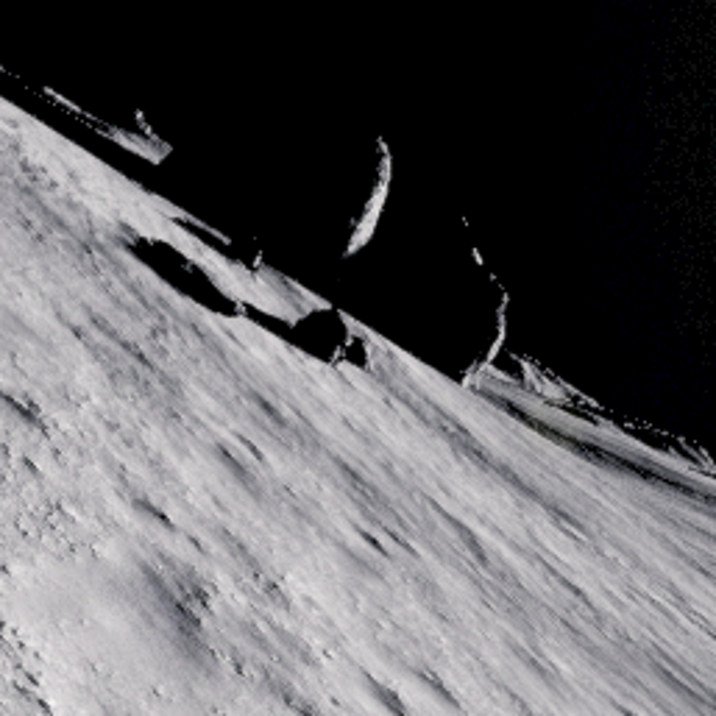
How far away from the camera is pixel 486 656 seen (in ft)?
30.4

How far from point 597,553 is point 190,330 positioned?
1533 cm

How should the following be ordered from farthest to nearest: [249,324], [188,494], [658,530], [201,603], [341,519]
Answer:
1. [658,530]
2. [249,324]
3. [341,519]
4. [188,494]
5. [201,603]

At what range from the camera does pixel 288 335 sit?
2338 cm

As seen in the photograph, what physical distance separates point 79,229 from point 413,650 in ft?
36.1

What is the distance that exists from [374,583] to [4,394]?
4.08 meters

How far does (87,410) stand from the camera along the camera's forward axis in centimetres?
817

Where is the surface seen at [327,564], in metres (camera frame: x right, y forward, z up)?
(-0.31, 8.67, -2.09)

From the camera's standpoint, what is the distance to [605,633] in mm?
15061

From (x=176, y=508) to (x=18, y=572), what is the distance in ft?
8.39

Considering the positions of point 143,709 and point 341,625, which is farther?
point 341,625

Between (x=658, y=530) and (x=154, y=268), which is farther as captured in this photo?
(x=658, y=530)

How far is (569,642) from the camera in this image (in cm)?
1267

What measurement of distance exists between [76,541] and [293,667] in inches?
67.6

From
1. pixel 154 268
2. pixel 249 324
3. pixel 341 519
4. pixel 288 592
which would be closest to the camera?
pixel 288 592

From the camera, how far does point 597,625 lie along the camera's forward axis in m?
15.3

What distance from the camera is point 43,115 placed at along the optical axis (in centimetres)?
2994

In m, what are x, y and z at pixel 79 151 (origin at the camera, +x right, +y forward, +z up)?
(-8.03, 27.35, 5.67)

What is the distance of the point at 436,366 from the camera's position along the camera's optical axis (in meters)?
47.2

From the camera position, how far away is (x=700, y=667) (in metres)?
18.0

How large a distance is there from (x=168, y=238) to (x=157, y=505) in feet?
56.1

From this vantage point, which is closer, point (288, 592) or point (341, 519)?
point (288, 592)

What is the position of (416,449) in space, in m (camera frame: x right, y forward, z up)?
(1.36, 20.67, -2.26)
